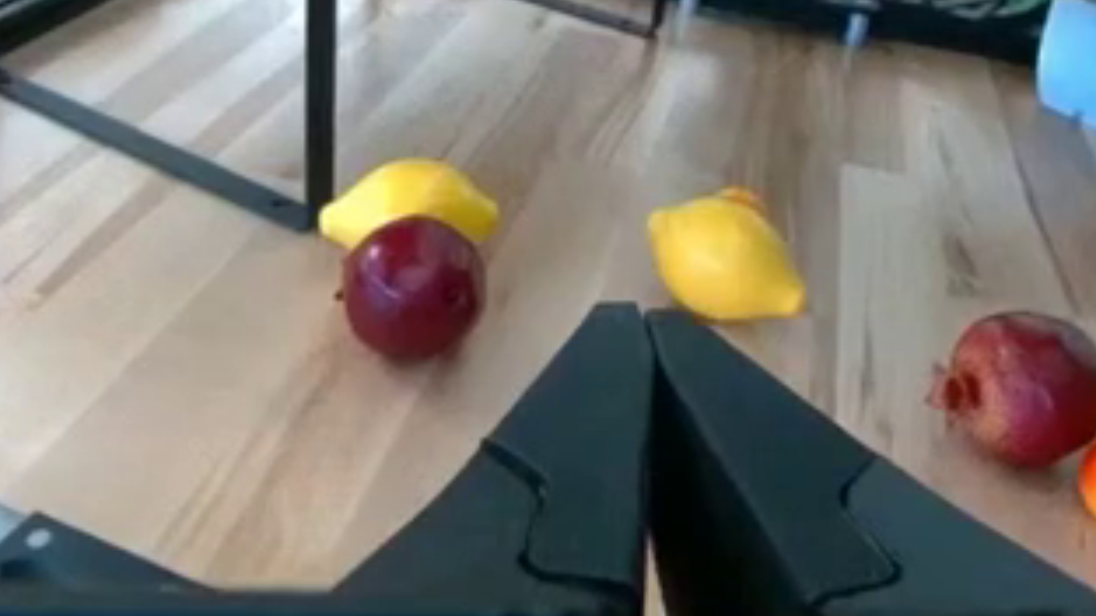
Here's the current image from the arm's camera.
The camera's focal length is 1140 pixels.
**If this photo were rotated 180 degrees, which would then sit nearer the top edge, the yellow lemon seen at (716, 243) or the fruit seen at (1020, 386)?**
the fruit

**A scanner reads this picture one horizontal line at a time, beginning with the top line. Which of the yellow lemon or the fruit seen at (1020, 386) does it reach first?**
the yellow lemon

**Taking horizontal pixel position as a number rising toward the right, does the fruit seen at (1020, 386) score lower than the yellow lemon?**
no

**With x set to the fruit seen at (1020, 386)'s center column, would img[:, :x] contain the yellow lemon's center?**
yes

